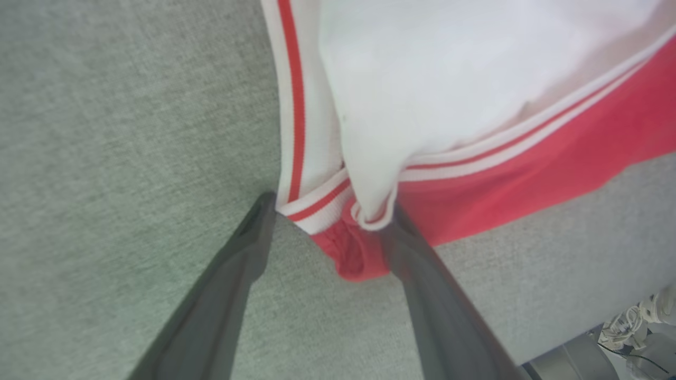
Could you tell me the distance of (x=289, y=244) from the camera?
9.7 centimetres

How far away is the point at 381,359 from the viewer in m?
0.132

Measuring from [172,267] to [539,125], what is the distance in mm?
143

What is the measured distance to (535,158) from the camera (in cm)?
9.8

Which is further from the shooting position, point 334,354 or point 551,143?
point 334,354

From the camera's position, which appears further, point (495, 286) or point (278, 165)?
point (495, 286)

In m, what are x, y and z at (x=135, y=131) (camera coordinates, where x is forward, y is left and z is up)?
(0.077, 0.061, 0.015)

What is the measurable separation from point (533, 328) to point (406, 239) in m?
0.135

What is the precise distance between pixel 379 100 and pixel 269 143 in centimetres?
3.7

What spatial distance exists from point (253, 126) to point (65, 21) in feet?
0.188

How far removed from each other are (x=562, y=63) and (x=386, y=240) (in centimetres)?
8.7

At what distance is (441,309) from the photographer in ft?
0.205

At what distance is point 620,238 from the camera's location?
0.132 metres

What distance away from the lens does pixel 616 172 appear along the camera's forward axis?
0.105m

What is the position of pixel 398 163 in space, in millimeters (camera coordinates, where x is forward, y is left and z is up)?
(85, -20, 5)

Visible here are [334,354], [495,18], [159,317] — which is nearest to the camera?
[495,18]

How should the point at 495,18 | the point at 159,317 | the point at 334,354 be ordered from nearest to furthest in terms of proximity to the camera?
the point at 495,18
the point at 159,317
the point at 334,354

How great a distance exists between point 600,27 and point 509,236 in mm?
85

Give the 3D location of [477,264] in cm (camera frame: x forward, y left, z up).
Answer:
(11.8, -6.3, -3.9)

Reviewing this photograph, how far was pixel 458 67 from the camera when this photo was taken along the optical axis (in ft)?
0.263

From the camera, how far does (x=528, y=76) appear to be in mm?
86

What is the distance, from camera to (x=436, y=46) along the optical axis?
0.077m

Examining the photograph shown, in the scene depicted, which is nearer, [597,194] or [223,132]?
[223,132]
